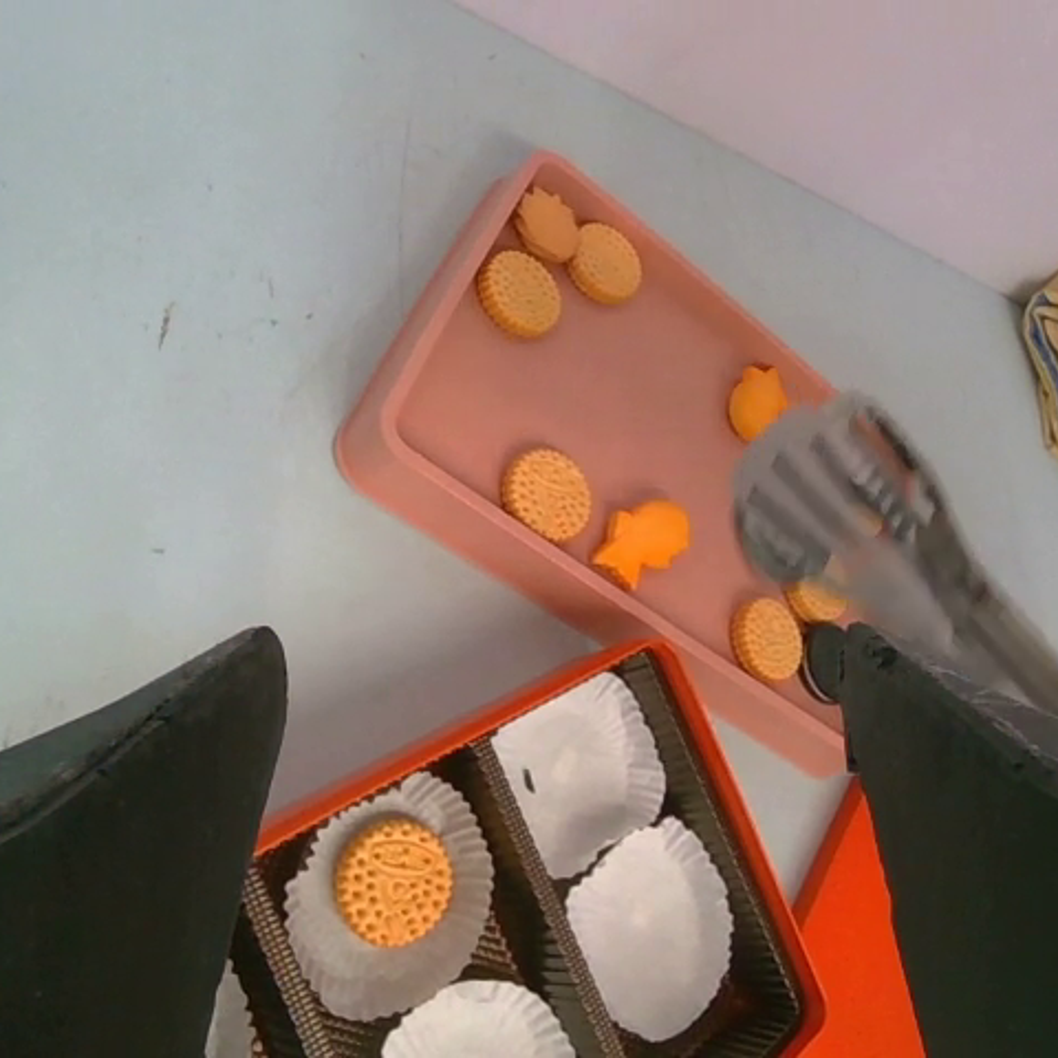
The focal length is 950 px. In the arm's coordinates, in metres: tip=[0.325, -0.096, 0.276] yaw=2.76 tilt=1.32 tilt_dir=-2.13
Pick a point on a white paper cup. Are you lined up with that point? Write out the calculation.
White paper cup: at (576, 750)
Going straight down, the gripper lands at: (159, 803)
Gap right in the image ≈ 0.186 m
Gap up in the image ≈ 0.037 m
Image right, in the arm's axes = (cos(yaw), sin(yaw)) = (cos(2.76), sin(2.76)) = (-0.928, 0.372)
Image up, in the arm's axes = (-sin(yaw), cos(yaw)) = (-0.372, -0.928)
Move = gap right × image right + gap up × image up = 0.186 × (-0.928, 0.372) + 0.037 × (-0.372, -0.928) = (-0.186, 0.035) m
Goal = tip + move = (0.325, -0.096) + (-0.186, 0.035) = (0.139, -0.061) m
Length of the move = √((-0.186)² + 0.035²) = 0.189 m
Lined up (within 0.02 m)? 0.189 ≥ 0.02, so no
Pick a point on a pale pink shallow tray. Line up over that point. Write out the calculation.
Pale pink shallow tray: at (609, 391)
Going straight down, the gripper lands at: (159, 803)
Gap right in the image ≈ 0.198 m
Gap up in the image ≈ 0.232 m
Image right, in the arm's axes = (cos(yaw), sin(yaw)) = (cos(2.76), sin(2.76)) = (-0.928, 0.372)
Image up, in the arm's axes = (-sin(yaw), cos(yaw)) = (-0.372, -0.928)
Move = gap right × image right + gap up × image up = 0.198 × (-0.928, 0.372) + 0.232 × (-0.372, -0.928) = (-0.270, -0.142) m
Goal = tip + move = (0.325, -0.096) + (-0.270, -0.142) = (0.055, -0.238) m
Length of the move = √((-0.270)² + (-0.142)²) = 0.305 m
Lined up before moving (within 0.02 m)? 0.305 ≥ 0.02, so no
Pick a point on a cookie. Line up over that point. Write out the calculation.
Cookie: at (393, 882)
Going straight down, the gripper lands at: (159, 803)
Gap right in the image ≈ 0.090 m
Gap up in the image ≈ -0.026 m
Image right, in the arm's axes = (cos(yaw), sin(yaw)) = (cos(2.76), sin(2.76)) = (-0.928, 0.372)
Image up, in the arm's axes = (-sin(yaw), cos(yaw)) = (-0.372, -0.928)
Move = gap right × image right + gap up × image up = 0.090 × (-0.928, 0.372) + (-0.026) × (-0.372, -0.928) = (-0.074, 0.058) m
Goal = tip + move = (0.325, -0.096) + (-0.074, 0.058) = (0.251, -0.038) m
Length of the move = √((-0.074)² + 0.058²) = 0.094 m
Lined up before moving (within 0.02 m)? 0.094 ≥ 0.02, so no
